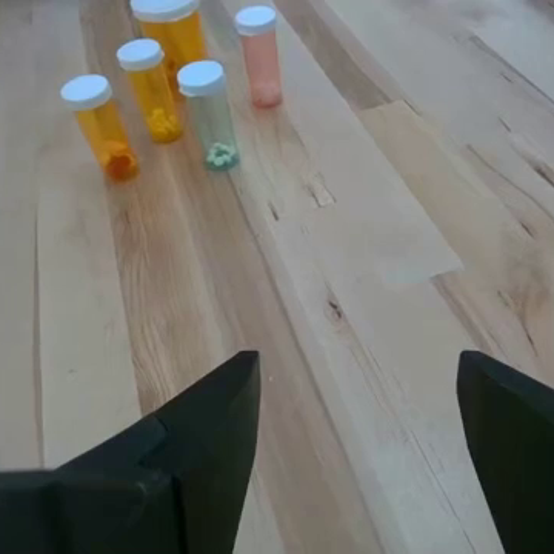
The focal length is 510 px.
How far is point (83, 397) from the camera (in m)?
0.233
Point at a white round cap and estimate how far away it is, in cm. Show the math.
Pixel: (86, 91)
Opposite edges: (62, 96), (109, 88)
Span in the image = √((109 − 62)² + (96 − 88)²) = 48 px
True span ≈ 2.7 cm
Distance from the camera = focal length × true span / span in the image = 510 × 2.7 / 48 = 28.7 cm
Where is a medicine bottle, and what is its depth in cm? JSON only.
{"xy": [140, 53], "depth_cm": 30.3}
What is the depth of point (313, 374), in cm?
23.4
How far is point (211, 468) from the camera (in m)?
0.079
